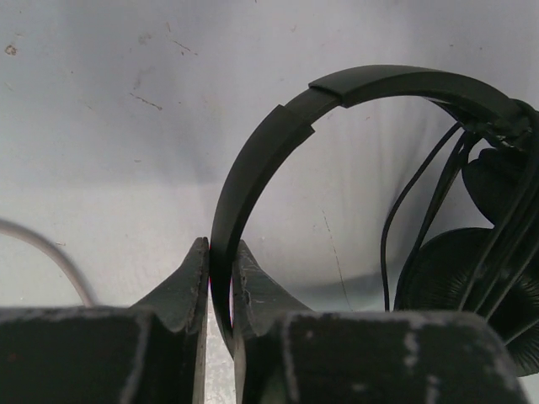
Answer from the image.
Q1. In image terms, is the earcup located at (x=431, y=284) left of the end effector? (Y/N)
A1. N.

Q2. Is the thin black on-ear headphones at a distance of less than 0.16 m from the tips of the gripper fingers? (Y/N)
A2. Y.

